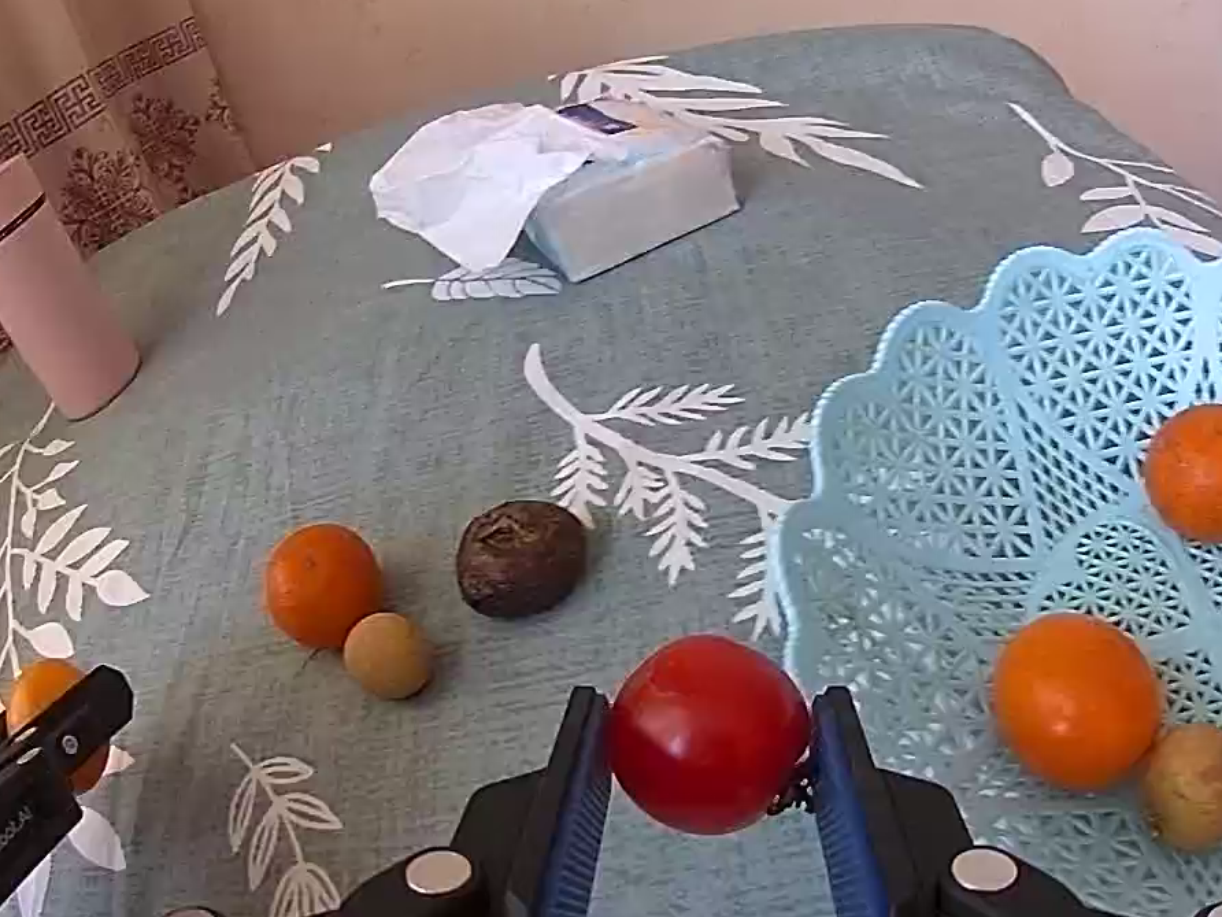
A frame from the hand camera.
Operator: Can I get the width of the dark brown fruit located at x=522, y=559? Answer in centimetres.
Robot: roughly 3.9cm
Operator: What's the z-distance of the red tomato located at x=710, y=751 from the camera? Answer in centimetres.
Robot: roughly 11.0cm
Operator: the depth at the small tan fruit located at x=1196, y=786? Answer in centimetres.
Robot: roughly 14.6cm
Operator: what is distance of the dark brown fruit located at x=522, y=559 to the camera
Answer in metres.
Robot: roughly 0.238m
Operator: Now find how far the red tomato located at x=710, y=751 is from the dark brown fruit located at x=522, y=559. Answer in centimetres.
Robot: roughly 14.0cm
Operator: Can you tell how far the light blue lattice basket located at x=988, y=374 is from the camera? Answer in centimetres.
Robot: roughly 23.2cm
